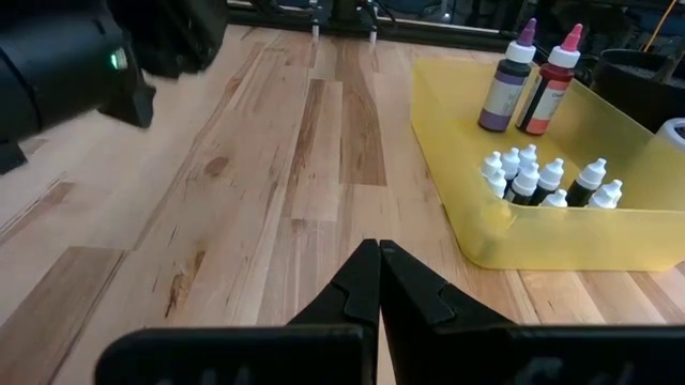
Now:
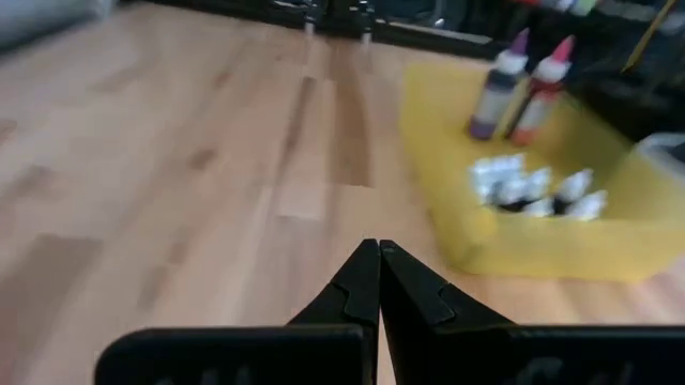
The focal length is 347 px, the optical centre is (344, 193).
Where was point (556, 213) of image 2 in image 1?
[575, 203]
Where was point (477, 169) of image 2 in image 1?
[491, 162]
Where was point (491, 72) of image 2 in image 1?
[501, 63]
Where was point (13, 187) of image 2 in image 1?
[41, 203]
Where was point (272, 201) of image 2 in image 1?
[286, 205]
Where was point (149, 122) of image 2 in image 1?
[164, 133]
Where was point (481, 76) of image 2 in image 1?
[490, 68]
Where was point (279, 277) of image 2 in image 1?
[297, 279]
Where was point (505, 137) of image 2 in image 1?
[519, 128]
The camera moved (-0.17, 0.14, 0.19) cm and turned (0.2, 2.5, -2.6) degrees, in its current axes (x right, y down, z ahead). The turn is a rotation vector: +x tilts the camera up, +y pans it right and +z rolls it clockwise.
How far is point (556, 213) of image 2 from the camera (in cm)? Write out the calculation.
Match in image 1: (575, 203)
Lens distortion: small
With the camera's turn undone = (575, 203) rotated by (-0.2, -2.5, 2.6) degrees = (553, 214)
Shift in x = 553 - 556 = -3 px, too small to triangulate
Depth ≈ 30.6 cm
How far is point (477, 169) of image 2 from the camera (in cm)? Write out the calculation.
Match in image 1: (491, 162)
Lens distortion: small
With the camera's turn undone = (491, 162) rotated by (-0.2, -2.5, 2.6) degrees = (475, 170)
Shift in x = 475 - 477 = -2 px, too small to triangulate
Depth ≈ 27.5 cm
